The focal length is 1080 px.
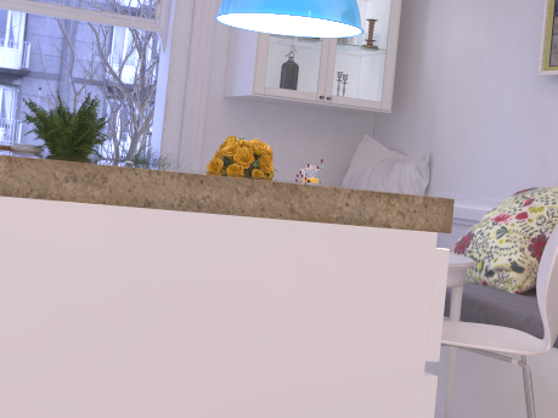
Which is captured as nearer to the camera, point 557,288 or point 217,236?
point 217,236

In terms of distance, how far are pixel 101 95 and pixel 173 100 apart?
3343 mm

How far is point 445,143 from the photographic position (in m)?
5.53

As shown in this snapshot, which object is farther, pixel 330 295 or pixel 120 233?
pixel 330 295

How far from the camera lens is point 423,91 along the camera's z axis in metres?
5.76

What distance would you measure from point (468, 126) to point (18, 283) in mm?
4373

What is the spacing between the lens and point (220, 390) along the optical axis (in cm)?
129

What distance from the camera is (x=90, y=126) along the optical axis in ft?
16.2

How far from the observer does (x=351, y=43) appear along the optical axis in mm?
5678

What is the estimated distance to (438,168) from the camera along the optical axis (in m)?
5.58

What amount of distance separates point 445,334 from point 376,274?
187 centimetres

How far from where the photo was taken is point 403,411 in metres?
1.40

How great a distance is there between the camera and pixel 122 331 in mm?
1240

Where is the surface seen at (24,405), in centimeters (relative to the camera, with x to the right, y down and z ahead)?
(-28, 22, 120)

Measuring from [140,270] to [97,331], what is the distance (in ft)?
0.27

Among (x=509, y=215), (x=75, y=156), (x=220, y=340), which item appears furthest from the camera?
(x=75, y=156)

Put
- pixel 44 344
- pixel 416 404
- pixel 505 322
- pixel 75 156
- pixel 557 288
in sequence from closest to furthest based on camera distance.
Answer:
pixel 44 344 → pixel 416 404 → pixel 557 288 → pixel 505 322 → pixel 75 156

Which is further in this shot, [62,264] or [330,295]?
[330,295]

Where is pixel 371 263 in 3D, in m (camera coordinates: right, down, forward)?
(0.12, 0.07, 1.37)

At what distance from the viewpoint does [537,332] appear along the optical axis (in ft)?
11.7

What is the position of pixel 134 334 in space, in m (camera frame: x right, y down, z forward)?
(-0.17, 0.14, 1.25)

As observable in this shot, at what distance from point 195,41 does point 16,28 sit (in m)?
3.38

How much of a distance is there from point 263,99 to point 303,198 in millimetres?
4389
